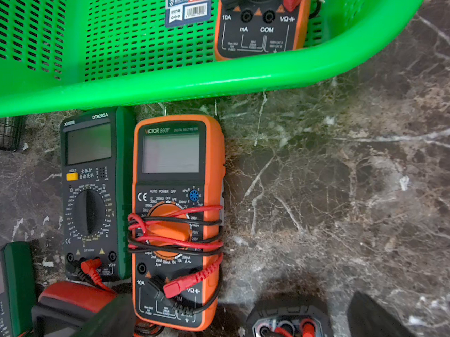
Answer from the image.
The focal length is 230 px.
If the gripper were directly over the green-cased meter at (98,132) but should be over the orange multimeter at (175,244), which way should it shift to correct the error, left or right? Format: JSON
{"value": "right"}

If columns are counted from the image's right edge, is the green-cased meter's column number minus the orange multimeter's negative or positive? Format: JSON
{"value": "positive"}

If the items were numbered upward starting from the bottom of the picture, which of the orange multimeter or the green-cased meter gets the smaller number? Format: JSON
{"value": "the orange multimeter"}

